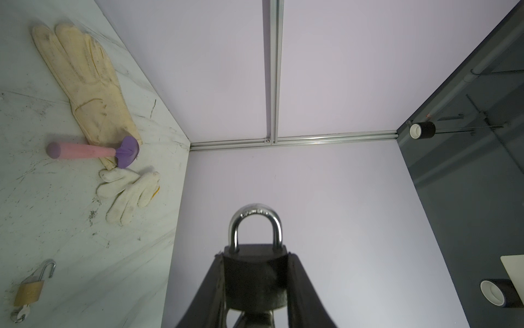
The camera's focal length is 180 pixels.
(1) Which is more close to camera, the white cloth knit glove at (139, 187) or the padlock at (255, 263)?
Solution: padlock
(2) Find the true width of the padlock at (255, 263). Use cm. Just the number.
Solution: 3.1
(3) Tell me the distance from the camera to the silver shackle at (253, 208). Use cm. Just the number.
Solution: 9.5
